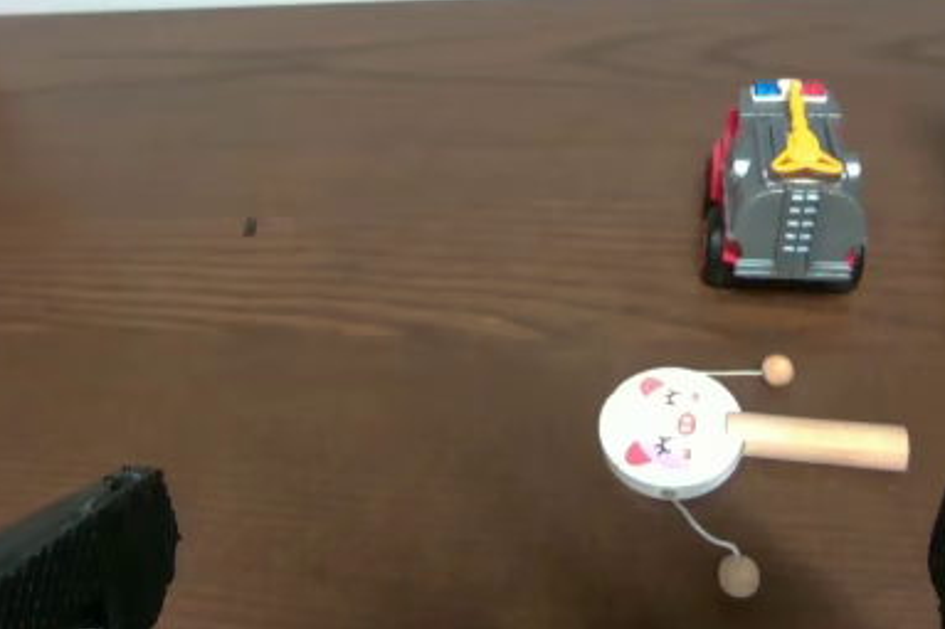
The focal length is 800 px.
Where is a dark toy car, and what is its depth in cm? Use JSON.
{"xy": [788, 188], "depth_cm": 30.1}
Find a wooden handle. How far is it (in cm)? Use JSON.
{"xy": [830, 442], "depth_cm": 27.1}
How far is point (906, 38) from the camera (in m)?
0.52
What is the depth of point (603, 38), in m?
0.55
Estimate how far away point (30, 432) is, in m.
0.31
